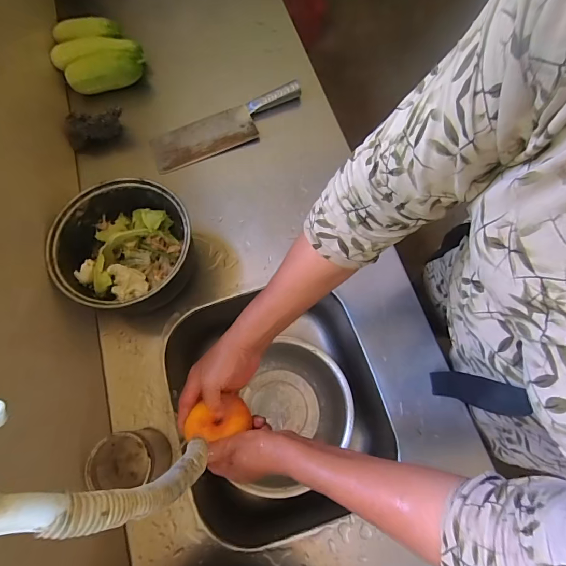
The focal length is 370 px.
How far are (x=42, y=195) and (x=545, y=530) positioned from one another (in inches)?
41.94

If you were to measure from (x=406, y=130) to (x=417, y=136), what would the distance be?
0.016m

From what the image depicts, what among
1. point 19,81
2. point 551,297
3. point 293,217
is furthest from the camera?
point 19,81

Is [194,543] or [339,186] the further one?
[194,543]

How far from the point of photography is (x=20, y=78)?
2.495 ft

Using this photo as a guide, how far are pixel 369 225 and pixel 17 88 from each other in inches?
32.62

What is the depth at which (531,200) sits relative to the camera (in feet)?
0.752

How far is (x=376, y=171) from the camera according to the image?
1.109 feet

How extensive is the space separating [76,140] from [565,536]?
0.866 metres

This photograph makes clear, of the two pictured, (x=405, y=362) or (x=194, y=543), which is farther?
(x=405, y=362)

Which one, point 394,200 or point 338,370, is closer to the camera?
point 394,200

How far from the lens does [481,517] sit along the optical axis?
29.8 cm

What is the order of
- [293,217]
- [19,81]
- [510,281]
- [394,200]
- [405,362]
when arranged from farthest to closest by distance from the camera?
[19,81]
[293,217]
[405,362]
[394,200]
[510,281]

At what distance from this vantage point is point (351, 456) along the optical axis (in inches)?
15.36

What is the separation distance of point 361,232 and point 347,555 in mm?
433

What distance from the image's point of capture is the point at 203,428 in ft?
1.490

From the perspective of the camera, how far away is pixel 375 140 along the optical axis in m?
0.342

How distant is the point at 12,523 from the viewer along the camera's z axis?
196mm

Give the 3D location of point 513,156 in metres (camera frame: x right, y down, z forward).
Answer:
(0.159, -0.088, 0.254)

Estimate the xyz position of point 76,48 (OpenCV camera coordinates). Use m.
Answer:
(-0.424, -0.482, 0.758)

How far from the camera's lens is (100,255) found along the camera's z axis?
56.0 cm

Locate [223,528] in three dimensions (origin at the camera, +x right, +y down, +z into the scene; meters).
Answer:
(-0.089, 0.363, 0.545)

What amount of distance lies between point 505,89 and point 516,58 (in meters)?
0.017
